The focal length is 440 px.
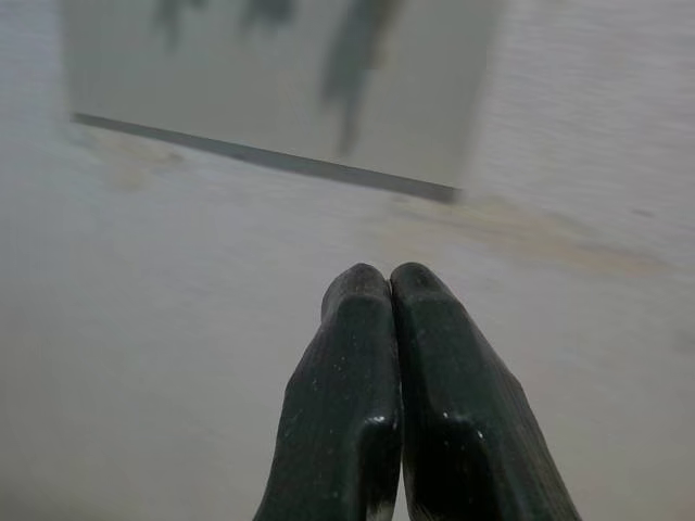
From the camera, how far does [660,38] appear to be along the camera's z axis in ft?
0.725

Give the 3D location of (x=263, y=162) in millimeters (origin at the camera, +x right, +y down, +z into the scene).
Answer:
(-59, -69, 312)

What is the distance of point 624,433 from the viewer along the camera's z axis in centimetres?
31.0

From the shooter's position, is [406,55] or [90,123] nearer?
[406,55]

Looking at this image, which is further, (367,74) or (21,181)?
(21,181)

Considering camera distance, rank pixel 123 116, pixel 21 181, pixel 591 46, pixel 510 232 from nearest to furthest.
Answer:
1. pixel 591 46
2. pixel 510 232
3. pixel 123 116
4. pixel 21 181

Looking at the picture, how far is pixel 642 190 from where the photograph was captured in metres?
0.250

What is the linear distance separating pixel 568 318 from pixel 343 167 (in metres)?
0.179

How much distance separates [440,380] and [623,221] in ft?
0.823

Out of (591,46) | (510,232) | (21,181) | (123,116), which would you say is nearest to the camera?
(591,46)

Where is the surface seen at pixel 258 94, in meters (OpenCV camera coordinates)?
(-0.058, -0.109, 0.291)

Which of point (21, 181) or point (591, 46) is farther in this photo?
point (21, 181)

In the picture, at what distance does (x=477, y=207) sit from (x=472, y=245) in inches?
1.03

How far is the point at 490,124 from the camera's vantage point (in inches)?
10.07

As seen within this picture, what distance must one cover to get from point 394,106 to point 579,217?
129mm

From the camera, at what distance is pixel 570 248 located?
0.897 ft

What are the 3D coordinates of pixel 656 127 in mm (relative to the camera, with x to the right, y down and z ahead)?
(166, -71, 236)

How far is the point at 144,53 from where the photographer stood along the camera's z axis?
1.007ft

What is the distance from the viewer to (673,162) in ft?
0.786

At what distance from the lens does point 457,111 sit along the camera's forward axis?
258 millimetres

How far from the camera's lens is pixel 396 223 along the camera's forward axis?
0.299 metres

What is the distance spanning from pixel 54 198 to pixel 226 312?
187 millimetres

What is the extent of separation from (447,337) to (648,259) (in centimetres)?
25.6
